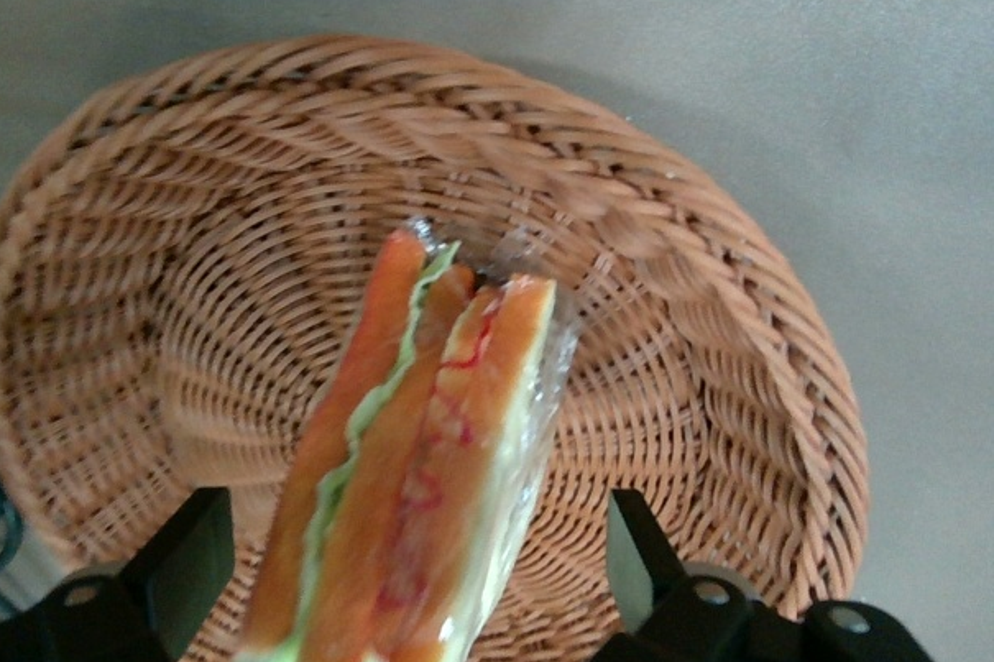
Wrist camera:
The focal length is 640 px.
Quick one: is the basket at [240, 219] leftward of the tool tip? yep
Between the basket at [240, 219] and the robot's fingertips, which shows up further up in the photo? the basket at [240, 219]
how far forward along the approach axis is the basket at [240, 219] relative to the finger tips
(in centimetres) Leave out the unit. 6.6
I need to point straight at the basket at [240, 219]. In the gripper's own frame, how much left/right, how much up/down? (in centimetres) 6.7 to the left, 6.8 up
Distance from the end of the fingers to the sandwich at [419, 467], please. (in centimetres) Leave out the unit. 1.3
